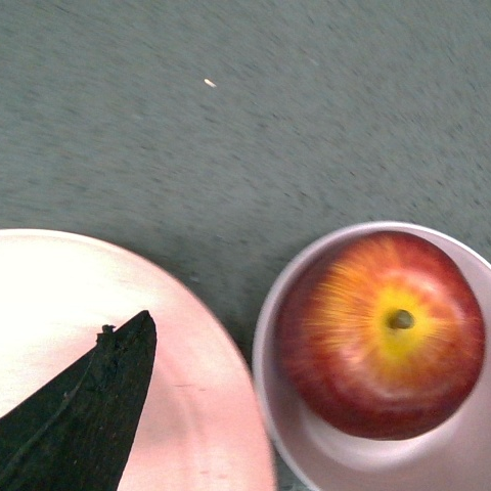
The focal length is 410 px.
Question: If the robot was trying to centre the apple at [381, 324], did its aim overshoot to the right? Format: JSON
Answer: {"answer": "no"}

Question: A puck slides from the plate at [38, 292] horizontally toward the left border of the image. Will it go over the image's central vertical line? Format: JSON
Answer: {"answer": "no"}

